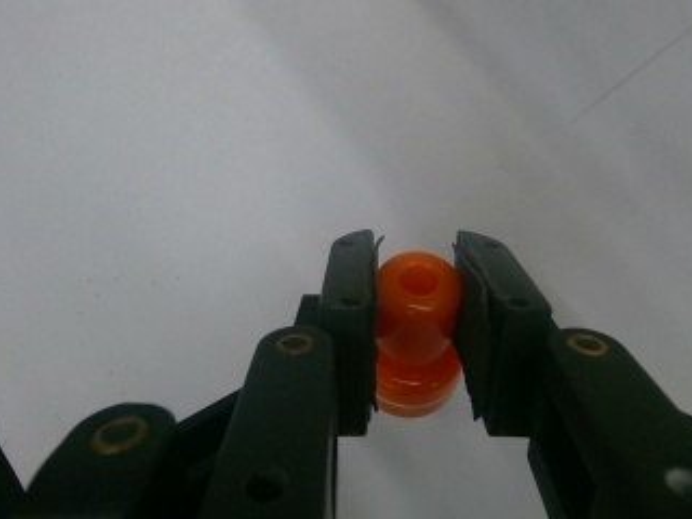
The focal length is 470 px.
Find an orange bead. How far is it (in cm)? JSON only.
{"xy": [418, 329], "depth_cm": 9.4}
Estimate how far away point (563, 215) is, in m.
0.152
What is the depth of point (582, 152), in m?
0.155
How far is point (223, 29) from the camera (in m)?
0.169
